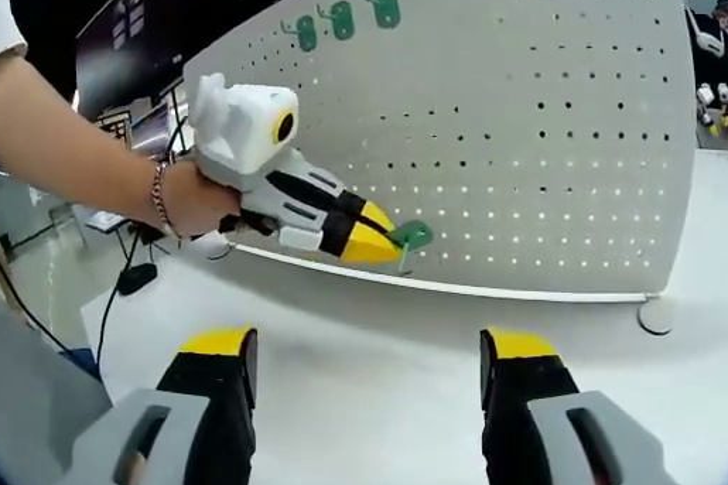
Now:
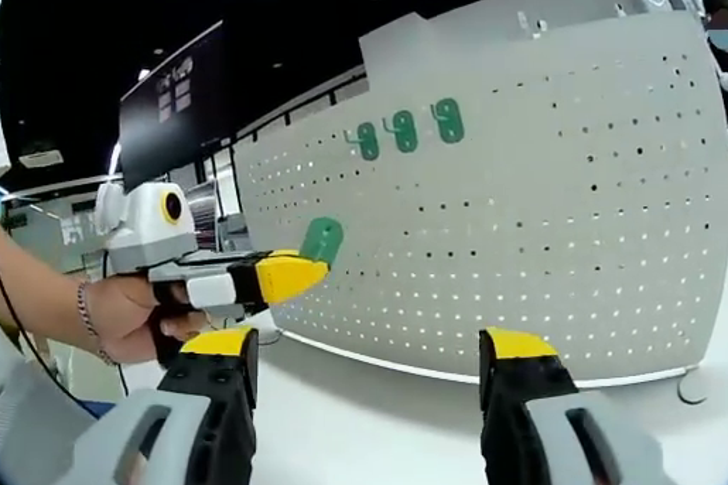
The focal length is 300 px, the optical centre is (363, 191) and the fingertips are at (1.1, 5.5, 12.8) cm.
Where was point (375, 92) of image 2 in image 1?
out of view
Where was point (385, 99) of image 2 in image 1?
out of view
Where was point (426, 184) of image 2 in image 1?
[364, 75]
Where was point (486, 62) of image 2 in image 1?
out of view
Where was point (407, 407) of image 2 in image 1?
[369, 317]
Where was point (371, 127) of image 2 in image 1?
[310, 20]
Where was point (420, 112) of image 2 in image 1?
[358, 2]
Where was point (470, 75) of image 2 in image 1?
out of view
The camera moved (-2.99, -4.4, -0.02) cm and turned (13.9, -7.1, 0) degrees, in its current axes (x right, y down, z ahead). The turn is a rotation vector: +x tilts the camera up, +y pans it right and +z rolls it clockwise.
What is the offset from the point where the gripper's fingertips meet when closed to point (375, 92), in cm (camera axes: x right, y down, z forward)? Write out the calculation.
Same point in image 1: out of view, so can't triangulate
Depth by eye ≈ 33.1 cm
Right of the camera ≈ 1.4 cm
Down from the camera ≈ -11.4 cm
Offset = (right, down, depth) − fingertips = (1.4, -11.4, 33.1) − (1.1, 5.5, 12.8) = (0.3, -16.9, 20.3) cm
Between the fingers? no
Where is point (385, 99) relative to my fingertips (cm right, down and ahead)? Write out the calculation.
Same point in image 1: out of view, so can't triangulate
Depth by eye ≈ 32.5 cm
Right of the camera ≈ 2.4 cm
Down from the camera ≈ -10.4 cm
Offset = (right, down, depth) − fingertips = (2.4, -10.4, 32.5) − (1.1, 5.5, 12.8) = (1.3, -15.9, 19.7) cm
Between the fingers? no
